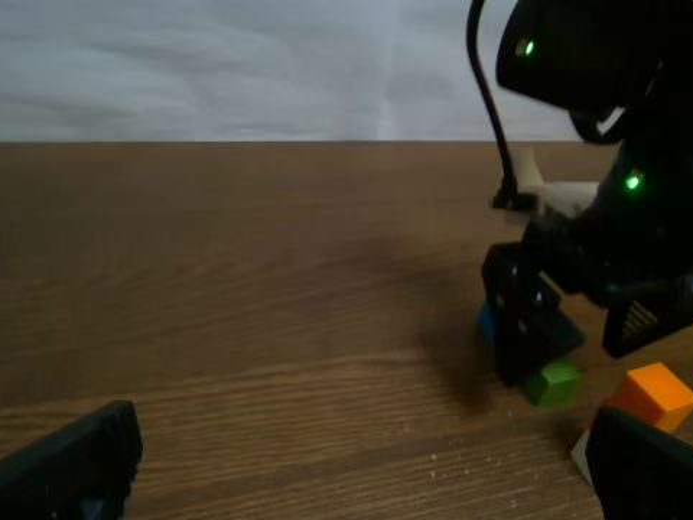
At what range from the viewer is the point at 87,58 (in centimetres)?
51.5

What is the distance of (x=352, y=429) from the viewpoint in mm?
287

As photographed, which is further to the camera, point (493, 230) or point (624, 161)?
point (493, 230)

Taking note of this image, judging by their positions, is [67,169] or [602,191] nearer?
[602,191]

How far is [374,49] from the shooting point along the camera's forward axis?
23.20 inches

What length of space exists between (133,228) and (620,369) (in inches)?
16.81

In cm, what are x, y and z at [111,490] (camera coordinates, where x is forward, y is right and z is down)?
(9.1, -4.5, 4.5)

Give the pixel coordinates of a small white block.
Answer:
(581, 451)

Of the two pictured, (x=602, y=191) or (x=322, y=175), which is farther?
(x=322, y=175)

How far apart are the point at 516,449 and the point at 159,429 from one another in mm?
216

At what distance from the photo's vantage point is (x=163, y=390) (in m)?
0.297

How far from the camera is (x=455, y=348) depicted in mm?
352

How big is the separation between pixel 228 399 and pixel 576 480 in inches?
8.52

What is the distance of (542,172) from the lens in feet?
2.108

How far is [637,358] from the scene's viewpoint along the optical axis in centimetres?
36.1

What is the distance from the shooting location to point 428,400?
0.310 m

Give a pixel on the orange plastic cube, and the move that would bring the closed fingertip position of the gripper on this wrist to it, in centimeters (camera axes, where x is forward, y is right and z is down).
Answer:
(657,393), offset (14.5, 16.2, 3.5)

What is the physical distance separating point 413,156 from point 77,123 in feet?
1.363

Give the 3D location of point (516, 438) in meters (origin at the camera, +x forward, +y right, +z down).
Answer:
(0.293, 0.108, 0.113)
